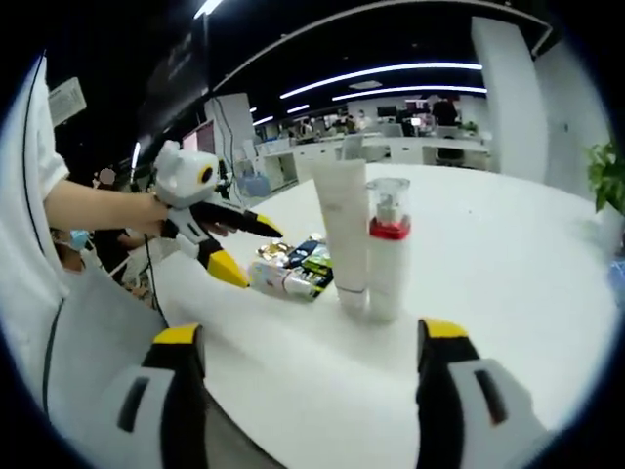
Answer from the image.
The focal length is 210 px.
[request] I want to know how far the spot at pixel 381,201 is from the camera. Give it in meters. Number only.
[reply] 0.17
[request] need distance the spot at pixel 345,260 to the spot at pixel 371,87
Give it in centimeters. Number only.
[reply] 651
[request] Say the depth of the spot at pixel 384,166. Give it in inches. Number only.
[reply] 39
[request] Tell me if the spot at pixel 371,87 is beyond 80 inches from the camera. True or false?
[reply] True.
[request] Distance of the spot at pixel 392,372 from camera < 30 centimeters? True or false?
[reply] True.
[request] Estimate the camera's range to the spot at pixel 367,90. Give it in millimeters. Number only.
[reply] 4799
